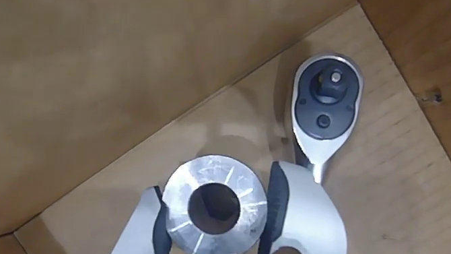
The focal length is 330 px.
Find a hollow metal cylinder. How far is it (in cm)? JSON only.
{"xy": [224, 233], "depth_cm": 11.3}
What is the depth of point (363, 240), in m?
0.177
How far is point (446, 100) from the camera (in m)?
0.146
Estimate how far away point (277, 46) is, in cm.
16.2
